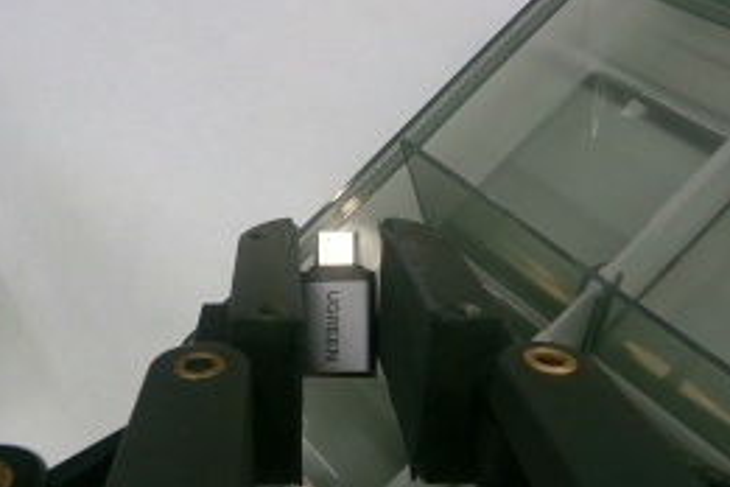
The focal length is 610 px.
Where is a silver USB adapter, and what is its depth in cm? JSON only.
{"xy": [339, 281], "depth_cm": 9.5}
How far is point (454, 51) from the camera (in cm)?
17.9
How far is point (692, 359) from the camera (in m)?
0.10
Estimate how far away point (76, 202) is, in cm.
20.9
